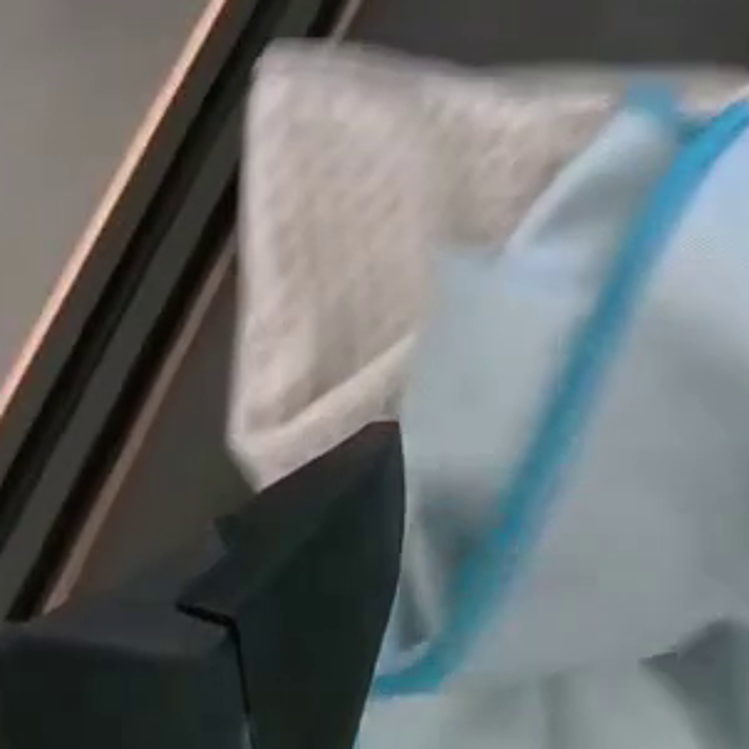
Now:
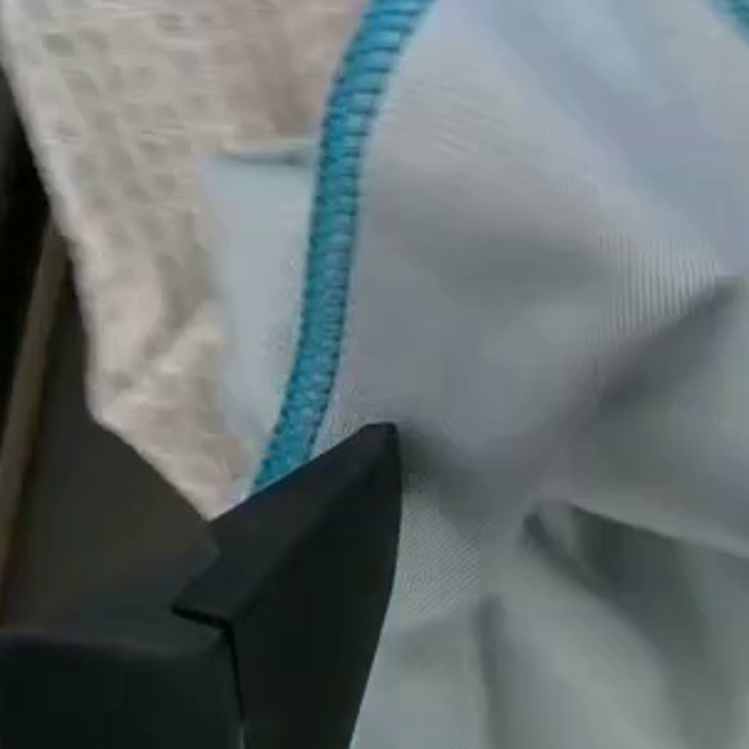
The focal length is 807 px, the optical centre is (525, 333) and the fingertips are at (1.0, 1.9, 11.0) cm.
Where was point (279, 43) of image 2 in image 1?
[466, 170]
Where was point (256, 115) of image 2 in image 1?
[438, 221]
